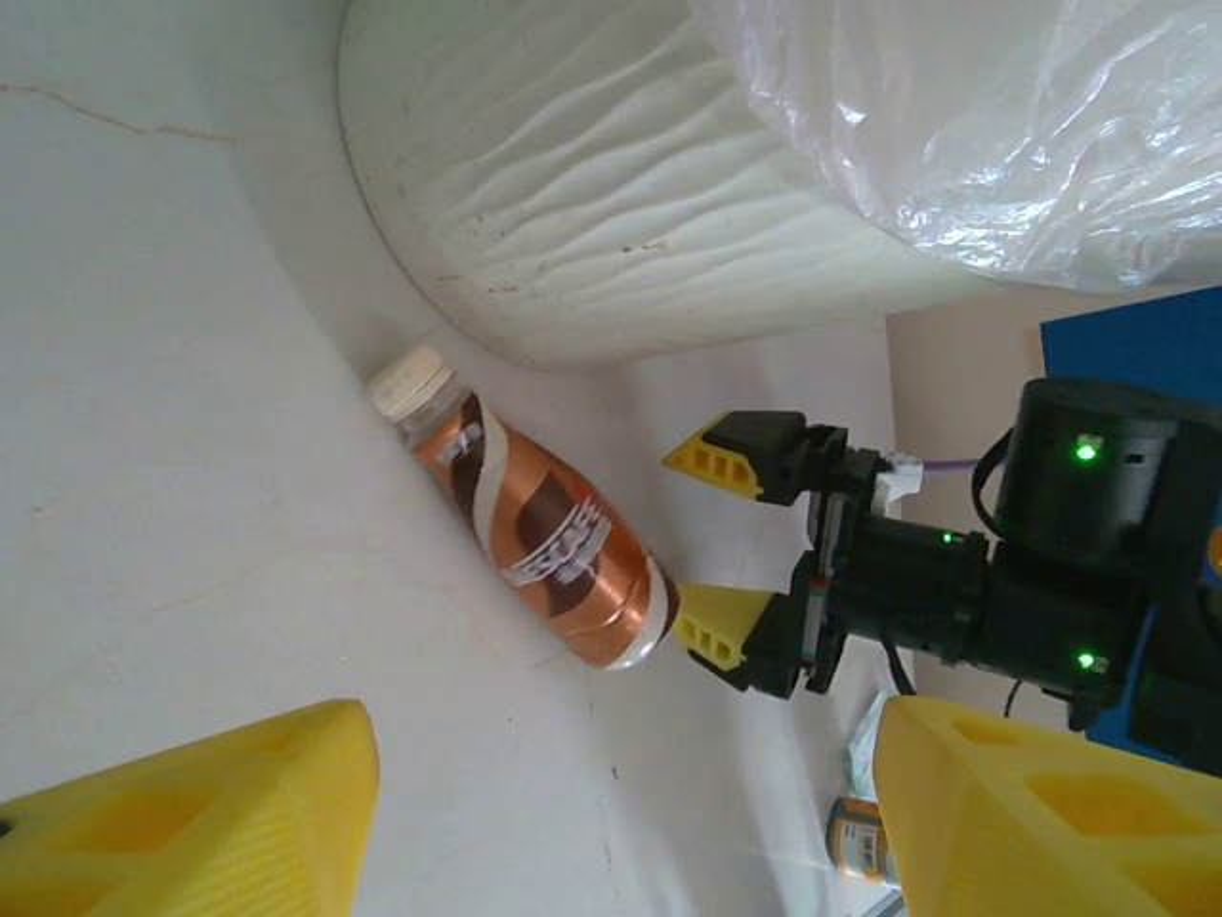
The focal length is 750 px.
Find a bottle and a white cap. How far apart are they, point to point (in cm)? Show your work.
Bottle: at (566, 553), depth ≈ 31.3 cm
White cap: at (405, 386), depth ≈ 30.2 cm
Gap in the image plane ≈ 9.3 cm
Depth gap = 31.3 − 30.2 = 1.1 cm
Straight-line distance = √(gap in the image plane² + depth gap²) = √(9.3² + 1.1²) = 9.4 cm
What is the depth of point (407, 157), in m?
0.267
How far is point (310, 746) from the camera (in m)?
0.078
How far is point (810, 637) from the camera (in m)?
0.336
